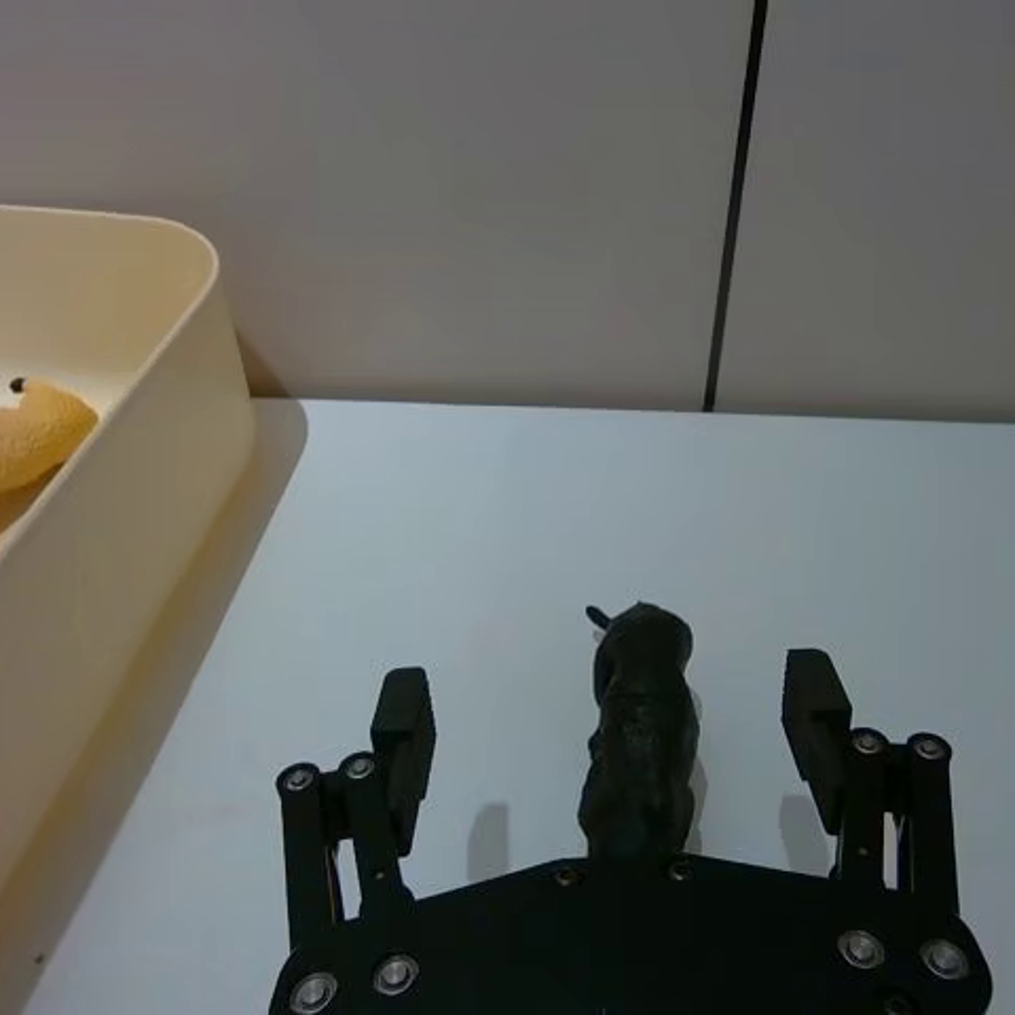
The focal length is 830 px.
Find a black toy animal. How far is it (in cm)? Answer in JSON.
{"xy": [646, 730], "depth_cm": 18.7}
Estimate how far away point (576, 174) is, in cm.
29.8
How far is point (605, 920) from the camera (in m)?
0.108
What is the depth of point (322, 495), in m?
0.308
